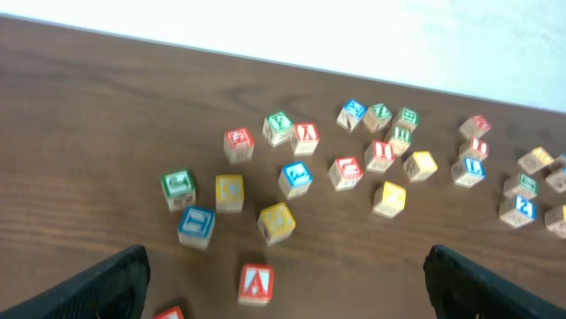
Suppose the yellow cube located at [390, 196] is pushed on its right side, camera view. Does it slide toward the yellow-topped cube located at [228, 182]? yes
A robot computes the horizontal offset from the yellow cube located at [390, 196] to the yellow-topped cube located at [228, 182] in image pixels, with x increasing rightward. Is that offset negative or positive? negative
